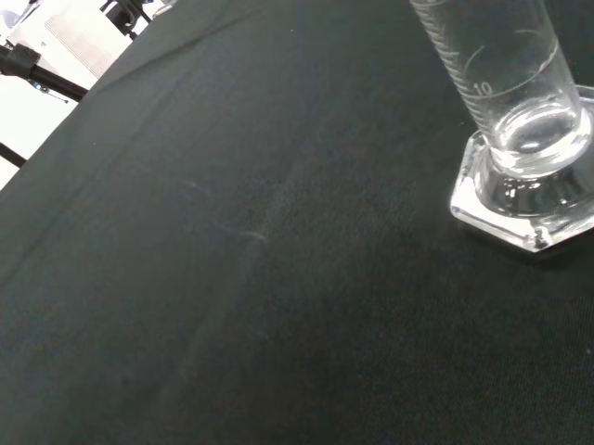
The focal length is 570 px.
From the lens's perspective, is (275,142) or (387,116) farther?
(275,142)

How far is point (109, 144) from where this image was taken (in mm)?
492

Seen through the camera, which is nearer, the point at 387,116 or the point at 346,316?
the point at 346,316

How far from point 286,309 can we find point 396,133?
0.090 m

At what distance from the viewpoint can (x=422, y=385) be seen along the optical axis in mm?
154

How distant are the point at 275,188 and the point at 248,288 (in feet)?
0.200

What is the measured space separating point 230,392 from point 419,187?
0.327 feet

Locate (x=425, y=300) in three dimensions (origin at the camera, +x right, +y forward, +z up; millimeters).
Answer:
(38, 173, -24)

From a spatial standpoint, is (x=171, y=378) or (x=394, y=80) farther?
(x=394, y=80)

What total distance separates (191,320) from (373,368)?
0.099 metres

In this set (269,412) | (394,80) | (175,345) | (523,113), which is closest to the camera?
(523,113)

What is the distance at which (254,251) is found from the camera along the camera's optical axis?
0.247m

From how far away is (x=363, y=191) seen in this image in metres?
0.228

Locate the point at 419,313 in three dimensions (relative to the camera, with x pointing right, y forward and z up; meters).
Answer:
(0.036, 0.171, -0.027)

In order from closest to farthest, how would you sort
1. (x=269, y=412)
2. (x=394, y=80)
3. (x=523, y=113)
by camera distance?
(x=523, y=113) < (x=269, y=412) < (x=394, y=80)

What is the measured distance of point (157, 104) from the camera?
486 millimetres

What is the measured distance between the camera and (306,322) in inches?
7.78

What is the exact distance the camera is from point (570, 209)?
0.511 feet

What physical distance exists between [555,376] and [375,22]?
24.8cm

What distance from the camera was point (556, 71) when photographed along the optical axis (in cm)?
14.6

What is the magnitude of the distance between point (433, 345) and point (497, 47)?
0.265 ft

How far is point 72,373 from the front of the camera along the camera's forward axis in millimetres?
271

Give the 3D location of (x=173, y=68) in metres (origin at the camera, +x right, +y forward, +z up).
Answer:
(-0.119, 0.534, 0.146)
